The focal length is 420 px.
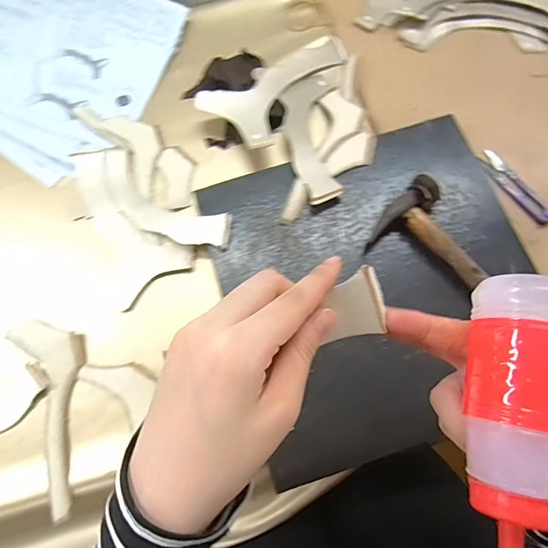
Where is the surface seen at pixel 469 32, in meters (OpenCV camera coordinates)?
(0.237, -0.293, 0.512)

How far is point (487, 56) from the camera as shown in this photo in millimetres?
504

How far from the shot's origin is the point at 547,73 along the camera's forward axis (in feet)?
1.641

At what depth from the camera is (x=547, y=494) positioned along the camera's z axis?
0.178 m

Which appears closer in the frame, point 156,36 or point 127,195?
point 127,195

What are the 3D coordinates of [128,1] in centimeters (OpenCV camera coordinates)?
(-17.7, -33.1, 51.4)

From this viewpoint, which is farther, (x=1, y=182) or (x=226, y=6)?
(x=226, y=6)

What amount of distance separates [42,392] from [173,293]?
0.154m

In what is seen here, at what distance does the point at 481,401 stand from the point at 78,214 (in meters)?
0.426

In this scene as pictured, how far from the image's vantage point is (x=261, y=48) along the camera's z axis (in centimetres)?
50.9

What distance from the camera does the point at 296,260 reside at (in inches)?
16.48

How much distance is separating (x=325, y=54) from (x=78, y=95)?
300mm

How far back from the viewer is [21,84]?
1.642 ft

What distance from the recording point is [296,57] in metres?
0.507

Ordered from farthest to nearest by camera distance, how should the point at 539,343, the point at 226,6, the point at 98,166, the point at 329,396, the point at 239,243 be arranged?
the point at 226,6 > the point at 98,166 > the point at 239,243 > the point at 329,396 > the point at 539,343

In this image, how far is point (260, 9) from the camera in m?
0.536

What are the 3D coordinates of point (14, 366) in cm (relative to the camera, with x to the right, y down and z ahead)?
(-25.3, 9.0, 41.2)

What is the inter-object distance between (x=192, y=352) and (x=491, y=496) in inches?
5.77

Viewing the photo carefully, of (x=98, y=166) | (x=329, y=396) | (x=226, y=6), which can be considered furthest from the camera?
(x=226, y=6)

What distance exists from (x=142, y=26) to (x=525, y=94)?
18.12 inches

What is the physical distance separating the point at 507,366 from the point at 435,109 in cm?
39.0

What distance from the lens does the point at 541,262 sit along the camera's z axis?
1.423 ft
